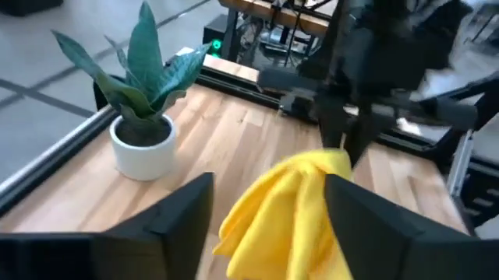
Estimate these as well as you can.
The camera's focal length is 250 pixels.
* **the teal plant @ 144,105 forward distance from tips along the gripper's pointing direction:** 23 cm
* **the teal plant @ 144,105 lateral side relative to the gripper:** left
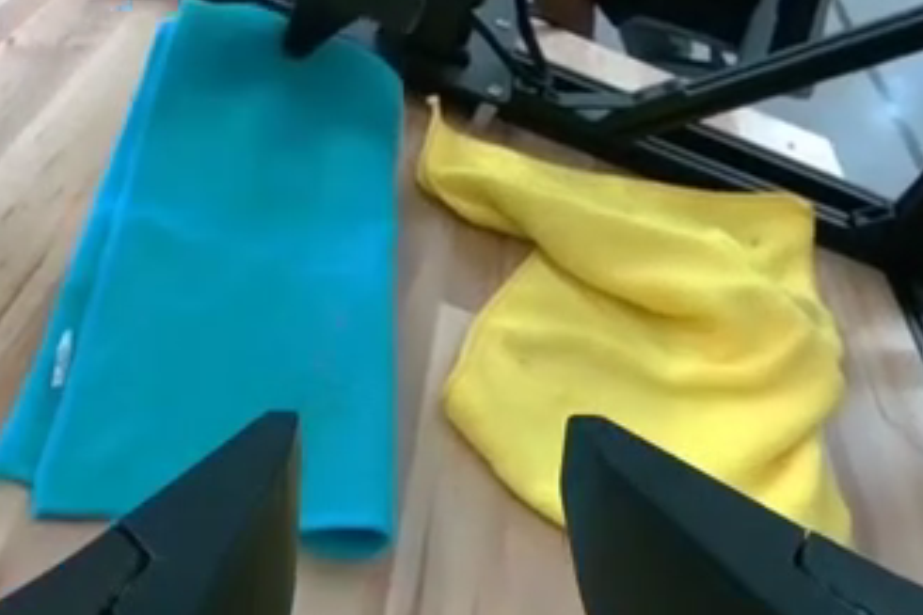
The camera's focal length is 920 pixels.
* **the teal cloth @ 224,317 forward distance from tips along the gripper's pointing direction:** 26 cm
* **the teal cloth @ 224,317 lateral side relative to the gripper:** left
